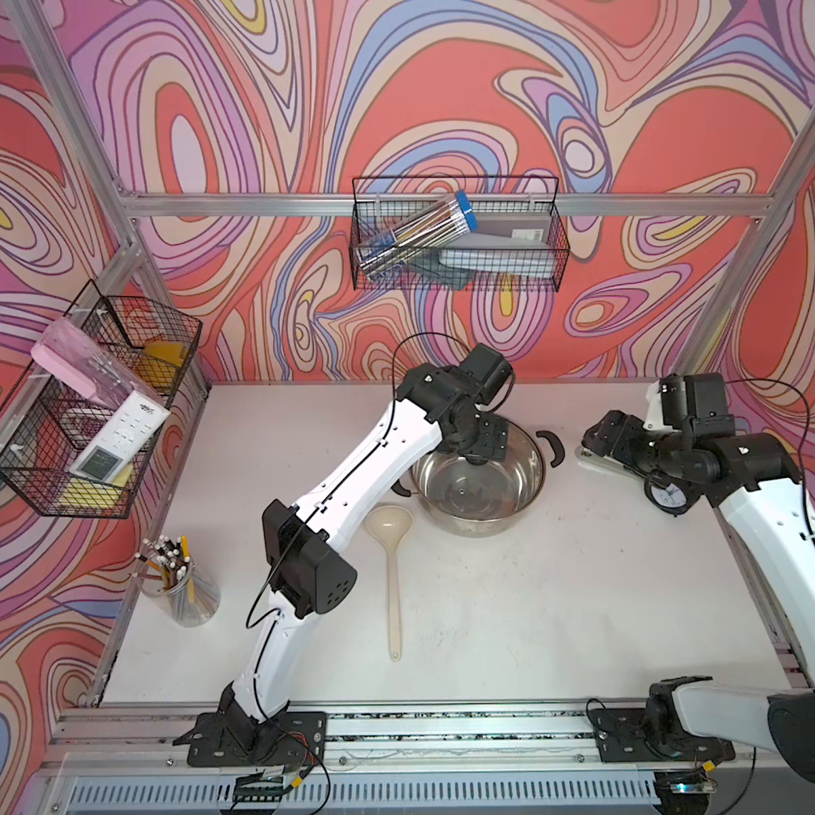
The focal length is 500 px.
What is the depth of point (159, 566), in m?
0.75
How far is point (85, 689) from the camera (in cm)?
83.2
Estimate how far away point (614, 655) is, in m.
0.84
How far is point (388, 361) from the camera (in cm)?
122.1
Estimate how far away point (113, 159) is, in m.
0.86
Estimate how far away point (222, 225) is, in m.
0.95
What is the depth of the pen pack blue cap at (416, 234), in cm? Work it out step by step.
Real span ≈ 20.2 cm
Endpoints: (359, 261), (474, 207)
Span in the image = √((474 − 359)² + (261 − 207)²) = 127 px
Distance from the camera = focal length × real span / span in the image = 500 × 20.2 / 127 = 79.5 cm
